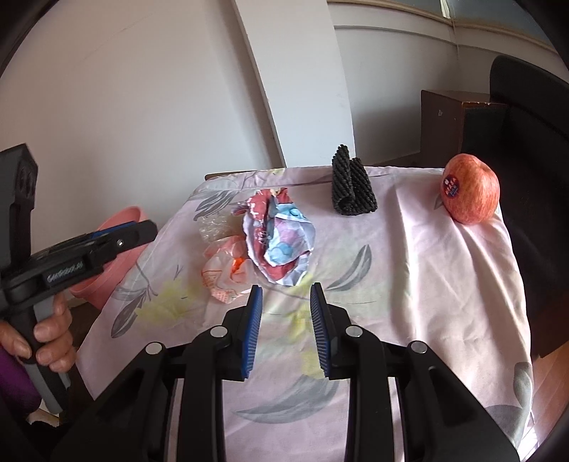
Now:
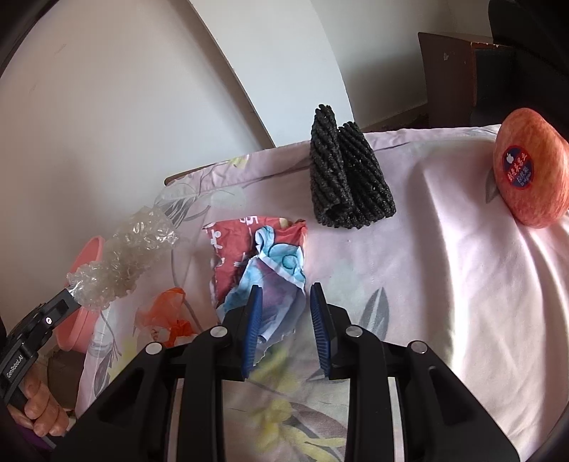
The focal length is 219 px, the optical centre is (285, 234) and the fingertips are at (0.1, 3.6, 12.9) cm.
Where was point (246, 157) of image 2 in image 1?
[283, 170]
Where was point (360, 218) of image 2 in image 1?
[357, 209]
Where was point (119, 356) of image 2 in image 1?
[153, 297]
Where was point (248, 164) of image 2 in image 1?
[285, 174]
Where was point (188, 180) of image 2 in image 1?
[232, 178]
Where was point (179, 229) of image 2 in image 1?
[224, 210]
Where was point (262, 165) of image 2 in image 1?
[295, 176]
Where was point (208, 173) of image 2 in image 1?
[251, 176]
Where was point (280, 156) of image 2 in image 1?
[308, 172]
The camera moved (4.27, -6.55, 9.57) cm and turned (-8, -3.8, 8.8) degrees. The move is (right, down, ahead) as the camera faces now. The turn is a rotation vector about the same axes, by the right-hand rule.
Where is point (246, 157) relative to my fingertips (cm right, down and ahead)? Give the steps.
In image 1: (283, 170)
Lens distortion: small
Corrected for the turn = (283, 170) rotated by (8, 3.8, -8.8) degrees = (285, 135)
Disparity in x = 285 - 246 = 39 px
Pixels from centre = 285 - 285 = 0 px
Depth = (focal length * move right - pixels from centre * move ahead) / disparity = (219 * 4.27 - 0 * 9.57) / 39 = (935.13 - 0) / 39 = 935.13 / 39 = 24.0 cm
Right of the camera ≈ -4.5 cm
Down from the camera ≈ -8.9 cm
Offset = (right, down, depth) - fingertips = (-4.5, -8.9, 24.0) - (0.1, 3.6, 12.9) = (-4.6, -12.5, 11.1) cm
Between the fingers? no
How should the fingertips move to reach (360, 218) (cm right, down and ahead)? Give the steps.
In image 1: (357, 209)
Lens distortion: small
Corrected for the turn = (357, 209) rotated by (8, 3.8, -8.8) degrees = (369, 164)
Disparity in y = 164 - 218 = -54 px
Pixels from centre = 164 - 234 = -70 px
Depth = (focal length * move down - pixels from centre * move ahead) / disparity = (219 * (-6.55) - (-70) * 9.57) / (-54) = (-1434.45 - (-669.9)) / (-54) = -764.55 / (-54) = 14.2 cm
Right of the camera ≈ 5.0 cm
Down from the camera ≈ -1.1 cm
Offset = (right, down, depth) - fingertips = (5.0, -1.1, 14.2) - (0.1, 3.6, 12.9) = (4.9, -4.7, 1.3) cm
Between the fingers? no
